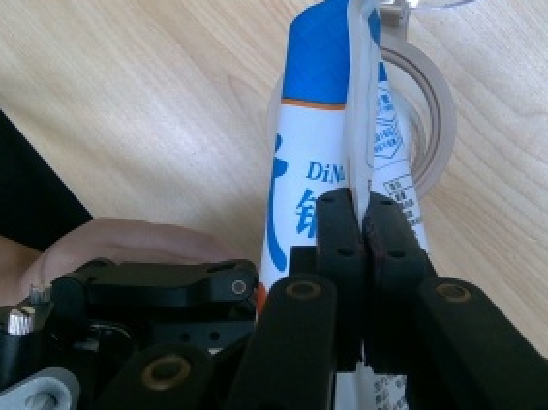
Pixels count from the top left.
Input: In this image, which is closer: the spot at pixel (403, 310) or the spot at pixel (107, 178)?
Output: The spot at pixel (403, 310)
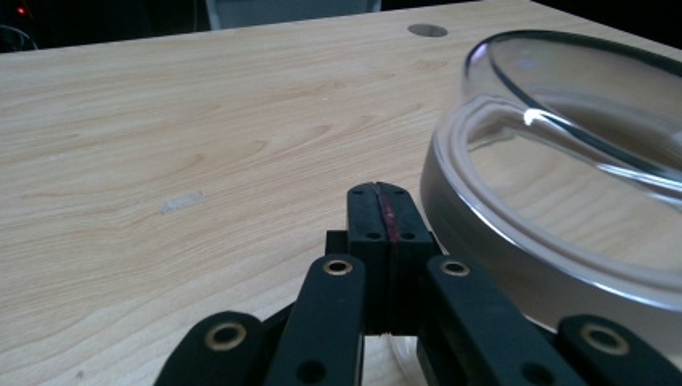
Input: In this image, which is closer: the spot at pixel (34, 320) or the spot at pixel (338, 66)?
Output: The spot at pixel (34, 320)
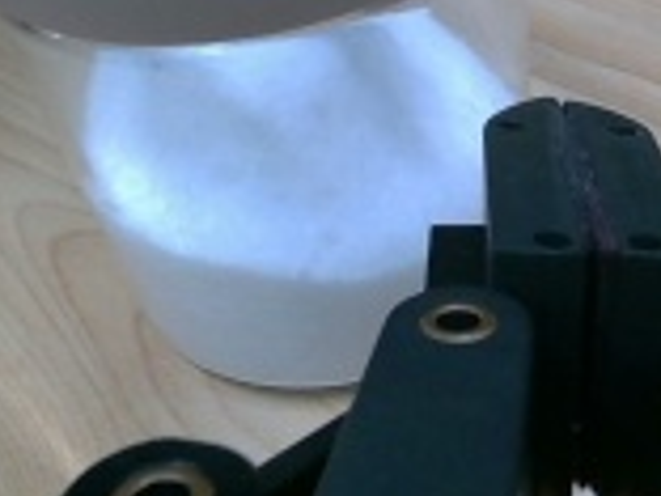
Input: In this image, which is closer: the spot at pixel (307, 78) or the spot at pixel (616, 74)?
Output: The spot at pixel (307, 78)
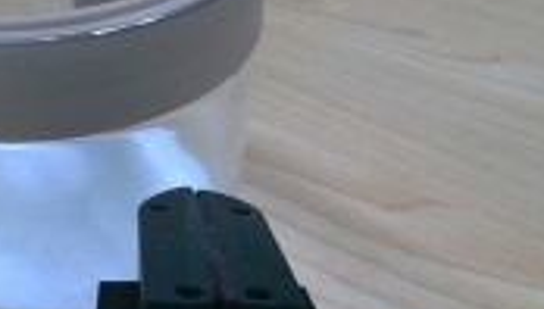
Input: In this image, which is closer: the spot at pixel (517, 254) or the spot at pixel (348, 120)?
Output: The spot at pixel (517, 254)
